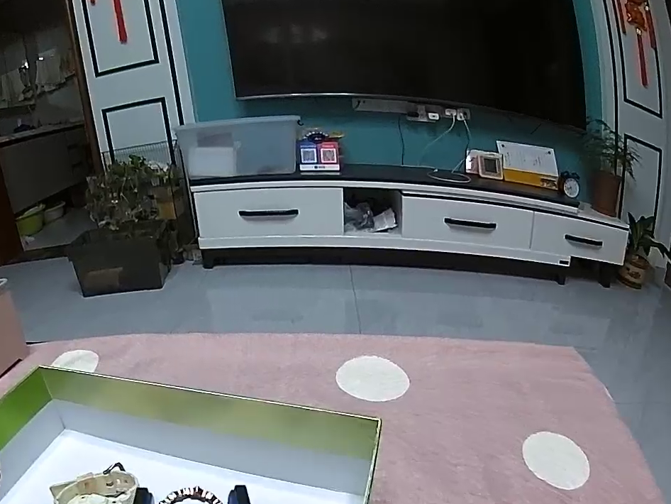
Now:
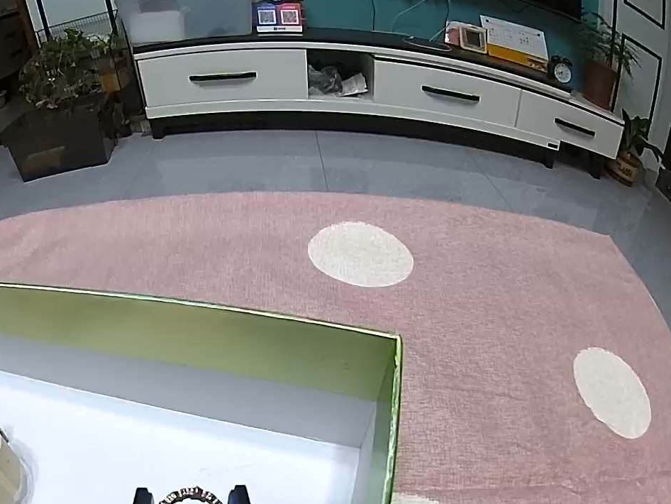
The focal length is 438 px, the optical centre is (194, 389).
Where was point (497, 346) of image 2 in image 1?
[463, 436]
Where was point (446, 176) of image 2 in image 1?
[465, 304]
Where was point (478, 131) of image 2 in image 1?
[495, 257]
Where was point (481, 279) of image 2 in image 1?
[457, 392]
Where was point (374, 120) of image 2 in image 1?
[402, 253]
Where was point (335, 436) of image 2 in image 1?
[347, 487]
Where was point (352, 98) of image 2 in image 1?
[382, 233]
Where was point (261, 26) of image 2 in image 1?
[303, 164]
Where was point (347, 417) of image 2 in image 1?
[353, 473]
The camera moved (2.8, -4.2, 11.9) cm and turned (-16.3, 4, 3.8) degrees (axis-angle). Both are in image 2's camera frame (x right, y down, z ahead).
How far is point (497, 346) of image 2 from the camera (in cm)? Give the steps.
Same point in image 1: (463, 436)
Lens distortion: too large to triangulate
Estimated depth ≈ 20.5 cm
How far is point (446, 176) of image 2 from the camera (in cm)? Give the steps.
Same point in image 1: (465, 304)
Lens distortion: too large to triangulate
Estimated depth ≈ 114.6 cm
